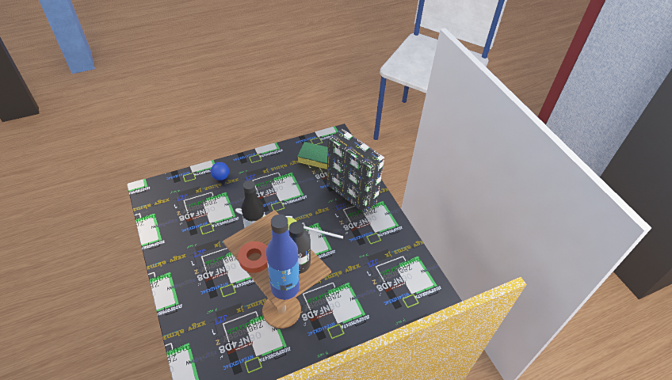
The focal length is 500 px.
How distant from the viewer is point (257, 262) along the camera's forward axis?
41.56 inches

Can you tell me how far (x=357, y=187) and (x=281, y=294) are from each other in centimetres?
52.9

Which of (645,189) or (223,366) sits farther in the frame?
(645,189)

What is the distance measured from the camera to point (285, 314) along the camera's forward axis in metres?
1.277

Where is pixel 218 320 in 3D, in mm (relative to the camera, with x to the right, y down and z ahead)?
(-300, 332, 1270)

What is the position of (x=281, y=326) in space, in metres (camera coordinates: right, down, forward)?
(-0.137, 0.345, 1.256)

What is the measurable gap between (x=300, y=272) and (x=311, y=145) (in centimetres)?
66.7

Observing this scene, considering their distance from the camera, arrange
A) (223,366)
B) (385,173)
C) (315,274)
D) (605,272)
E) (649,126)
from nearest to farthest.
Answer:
(315,274) → (223,366) → (605,272) → (649,126) → (385,173)

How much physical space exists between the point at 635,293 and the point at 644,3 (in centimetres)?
121.2

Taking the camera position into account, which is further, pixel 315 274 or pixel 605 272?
pixel 605 272

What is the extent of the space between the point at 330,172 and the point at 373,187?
0.507ft

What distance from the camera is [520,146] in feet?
4.745

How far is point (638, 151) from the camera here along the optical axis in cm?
196.9

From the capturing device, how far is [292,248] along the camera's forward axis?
3.008 feet

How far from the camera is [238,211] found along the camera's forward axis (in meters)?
1.487

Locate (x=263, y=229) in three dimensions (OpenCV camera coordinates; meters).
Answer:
(-0.165, 0.089, 1.135)

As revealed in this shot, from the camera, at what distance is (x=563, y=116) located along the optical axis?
2.401 meters

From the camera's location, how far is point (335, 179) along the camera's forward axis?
1.519 m

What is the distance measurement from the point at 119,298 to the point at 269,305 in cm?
111.7

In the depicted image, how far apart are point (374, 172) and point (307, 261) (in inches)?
17.01

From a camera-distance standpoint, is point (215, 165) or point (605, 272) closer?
point (605, 272)

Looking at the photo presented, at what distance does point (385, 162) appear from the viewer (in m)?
2.675

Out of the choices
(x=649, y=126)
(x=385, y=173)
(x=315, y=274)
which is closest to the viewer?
(x=315, y=274)
